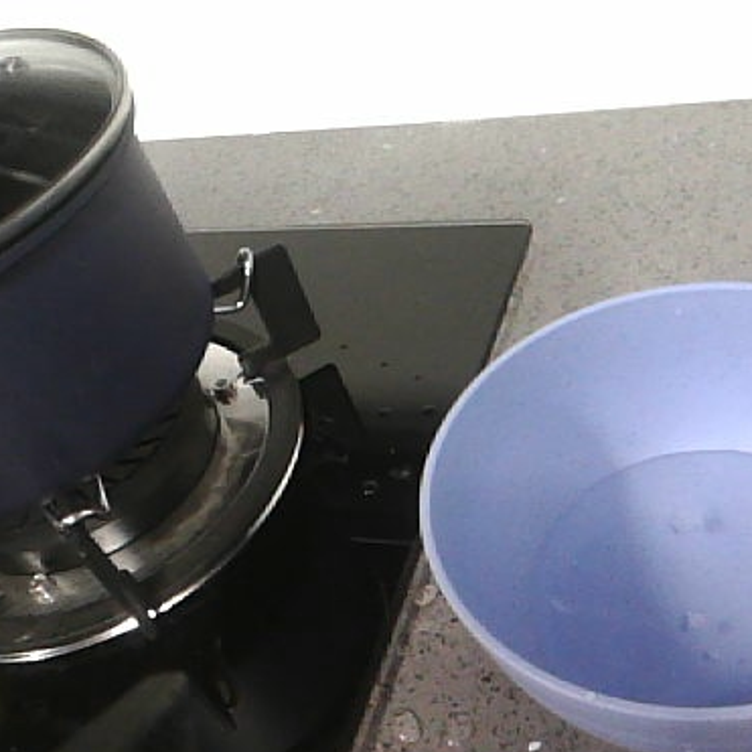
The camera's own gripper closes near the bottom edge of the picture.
Right or left: which way to slide the gripper toward the pot at (23, 303)? Reply in plain English.
Answer:
The lateral correction needed for the pot at (23, 303) is to the left.
Along the gripper's pointing direction, how far is the fingertip plane from the pot at (23, 303)? Reply in plain English.
Answer:
The fingertips would draw even with the pot at (23, 303) after a forward move of 17.4 centimetres.
